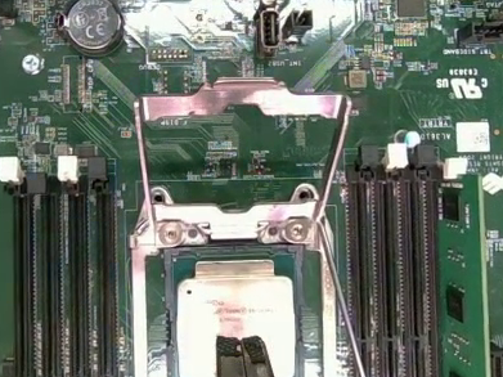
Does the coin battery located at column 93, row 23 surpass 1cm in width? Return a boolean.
true
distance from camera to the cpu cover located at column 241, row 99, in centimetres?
~14.1cm
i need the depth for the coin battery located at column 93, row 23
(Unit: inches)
~7.5in
